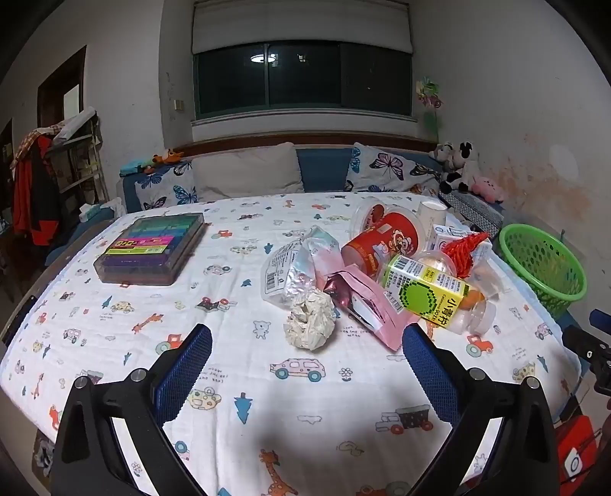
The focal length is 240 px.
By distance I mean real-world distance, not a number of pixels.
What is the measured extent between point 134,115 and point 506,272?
2030mm

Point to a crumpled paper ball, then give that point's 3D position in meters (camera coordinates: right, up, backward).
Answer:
(311, 321), at (0.006, -0.060, -0.222)

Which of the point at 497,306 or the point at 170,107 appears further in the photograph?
the point at 170,107

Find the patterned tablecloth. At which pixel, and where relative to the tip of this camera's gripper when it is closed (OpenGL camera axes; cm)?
(267,380), offset (-3.6, -8.4, -7.6)

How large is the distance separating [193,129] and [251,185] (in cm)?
119.1

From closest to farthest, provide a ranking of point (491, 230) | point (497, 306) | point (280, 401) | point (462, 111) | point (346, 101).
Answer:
1. point (280, 401)
2. point (497, 306)
3. point (491, 230)
4. point (462, 111)
5. point (346, 101)

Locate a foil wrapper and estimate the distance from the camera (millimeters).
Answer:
[291,267], 288 millimeters

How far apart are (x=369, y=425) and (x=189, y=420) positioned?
0.17 m

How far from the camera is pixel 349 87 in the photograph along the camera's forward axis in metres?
1.70

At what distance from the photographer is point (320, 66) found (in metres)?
1.59

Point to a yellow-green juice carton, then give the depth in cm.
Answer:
[428,294], 24.4 cm

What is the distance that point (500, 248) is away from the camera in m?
0.37

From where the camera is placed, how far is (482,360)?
198 mm

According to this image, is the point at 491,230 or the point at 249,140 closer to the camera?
the point at 491,230

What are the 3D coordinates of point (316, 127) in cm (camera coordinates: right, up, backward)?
(10.3, 113.4, -178.8)

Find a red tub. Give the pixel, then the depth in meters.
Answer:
(385, 239), 0.307 meters

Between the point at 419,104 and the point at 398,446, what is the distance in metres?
2.39

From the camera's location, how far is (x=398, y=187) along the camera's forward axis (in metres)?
1.22

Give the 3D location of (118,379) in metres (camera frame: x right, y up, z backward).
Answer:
(-0.213, -0.138, -0.179)

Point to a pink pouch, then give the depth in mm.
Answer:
(367, 301), 241 mm

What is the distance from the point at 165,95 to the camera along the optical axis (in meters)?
1.14

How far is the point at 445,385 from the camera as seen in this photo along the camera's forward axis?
0.06 meters

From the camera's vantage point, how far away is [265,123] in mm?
1746
